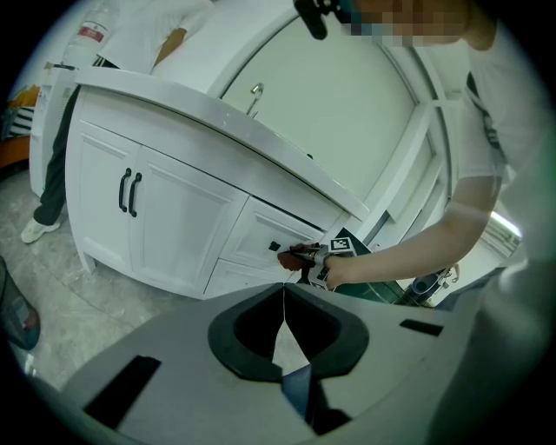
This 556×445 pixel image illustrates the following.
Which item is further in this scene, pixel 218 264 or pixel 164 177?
pixel 218 264

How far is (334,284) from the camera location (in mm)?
295

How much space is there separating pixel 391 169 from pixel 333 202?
131.3 centimetres

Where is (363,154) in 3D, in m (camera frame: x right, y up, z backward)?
(0.759, 0.610, -1.014)

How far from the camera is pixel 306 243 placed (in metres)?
0.45

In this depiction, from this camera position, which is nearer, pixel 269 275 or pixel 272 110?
pixel 269 275

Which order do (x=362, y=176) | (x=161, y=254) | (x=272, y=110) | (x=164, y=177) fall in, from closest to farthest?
(x=164, y=177), (x=161, y=254), (x=272, y=110), (x=362, y=176)

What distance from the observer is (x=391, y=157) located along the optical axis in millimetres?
1103

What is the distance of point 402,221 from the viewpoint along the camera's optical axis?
160.2cm

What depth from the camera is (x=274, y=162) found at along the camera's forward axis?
282 mm

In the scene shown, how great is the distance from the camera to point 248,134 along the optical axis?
218 millimetres

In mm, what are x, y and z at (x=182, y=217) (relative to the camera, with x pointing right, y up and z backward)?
(-253, 8, -290)

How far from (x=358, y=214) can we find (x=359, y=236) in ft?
3.54

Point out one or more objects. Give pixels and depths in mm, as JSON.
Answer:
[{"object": "cabinet", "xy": [173, 217], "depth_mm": 283}, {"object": "small black knob", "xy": [274, 247], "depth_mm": 416}]

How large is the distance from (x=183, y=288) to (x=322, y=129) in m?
1.24

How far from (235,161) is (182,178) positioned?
13.0 centimetres

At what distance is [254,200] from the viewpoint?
12.83 inches

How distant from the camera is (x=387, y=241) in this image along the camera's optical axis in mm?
1718
